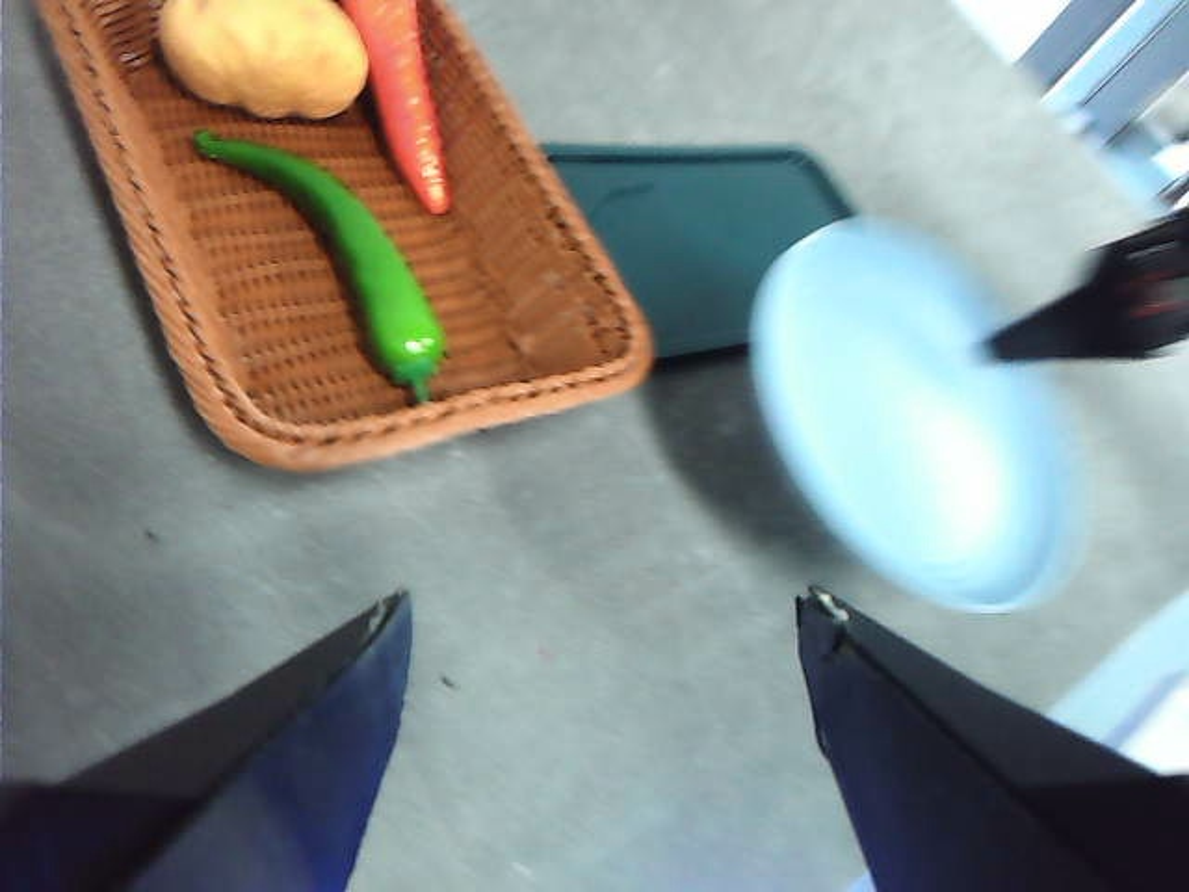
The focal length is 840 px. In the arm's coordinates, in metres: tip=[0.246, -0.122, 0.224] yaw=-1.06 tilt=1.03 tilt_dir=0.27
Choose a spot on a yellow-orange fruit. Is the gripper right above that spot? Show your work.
Yellow-orange fruit: pixel (262, 52)
Going straight down, the gripper lands at: (378, 863)
Gap right in the picture: about -0.115 m
Gap up in the picture: about 0.318 m
Picture right, in the arm's axes = (cos(yaw), sin(yaw)) = (cos(-1.06), sin(-1.06)) = (0.489, -0.872)
Picture up, in the arm's axes = (-sin(yaw), cos(yaw)) = (0.872, 0.489)
Move = gap right * picture right + gap up * picture up = -0.115 * (0.489, -0.872) + 0.318 * (0.872, 0.489) = (0.221, 0.256) m
Target = tip + move = (0.246, -0.122) + (0.221, 0.256) = (0.467, 0.134) m
Distance to move = sqrt(0.221^2 + 0.256^2) = 0.338 m
Lined up (within 0.02 m)? 0.338 >= 0.02, so no
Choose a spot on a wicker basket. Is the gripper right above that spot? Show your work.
Wicker basket: pixel (560, 335)
Going straight down, the gripper lands at: (378, 863)
Gap right in the picture: about 0.043 m
Gap up in the picture: about 0.228 m
Picture right, in the arm's axes = (cos(yaw), sin(yaw)) = (cos(-1.06), sin(-1.06)) = (0.489, -0.872)
Picture up, in the arm's axes = (-sin(yaw), cos(yaw)) = (0.872, 0.489)
Move = gap right * picture right + gap up * picture up = 0.043 * (0.489, -0.872) + 0.228 * (0.872, 0.489) = (0.220, 0.074) m
Target = tip + move = (0.246, -0.122) + (0.220, 0.074) = (0.466, -0.048) m
Distance to move = sqrt(0.220^2 + 0.074^2) = 0.232 m
Lined up (within 0.02 m)? 0.232 >= 0.02, so no
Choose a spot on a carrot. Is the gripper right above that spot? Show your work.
Carrot: pixel (400, 95)
Going straight down, the gripper lands at: (378, 863)
Gap right in the picture: about -0.053 m (as if seen from straight overhead; perspective puts the point's pixel right of the landing spot)
Gap up in the picture: about 0.338 m
Picture right, in the arm's axes = (cos(yaw), sin(yaw)) = (cos(-1.06), sin(-1.06)) = (0.489, -0.872)
Picture up, in the arm's axes = (-sin(yaw), cos(yaw)) = (0.872, 0.489)
Move = gap right * picture right + gap up * picture up = -0.053 * (0.489, -0.872) + 0.338 * (0.872, 0.489) = (0.269, 0.211) m
Target = tip + move = (0.246, -0.122) + (0.269, 0.211) = (0.515, 0.089) m
Distance to move = sqrt(0.269^2 + 0.211^2) = 0.342 m
Lined up (within 0.02 m)? 0.342 >= 0.02, so no
